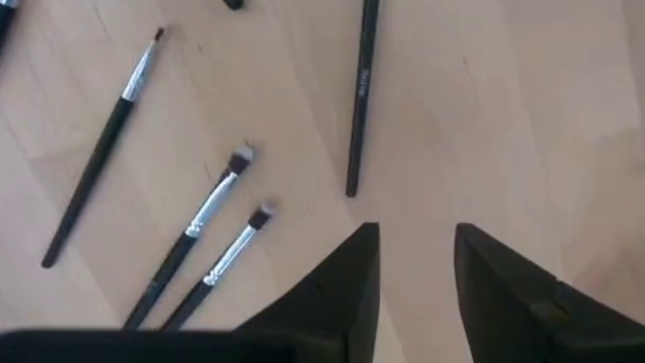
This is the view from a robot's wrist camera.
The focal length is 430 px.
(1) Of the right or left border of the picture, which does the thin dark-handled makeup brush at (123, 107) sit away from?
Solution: Right.
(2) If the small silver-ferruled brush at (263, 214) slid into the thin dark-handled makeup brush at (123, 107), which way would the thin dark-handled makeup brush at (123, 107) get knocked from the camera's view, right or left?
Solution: Left.
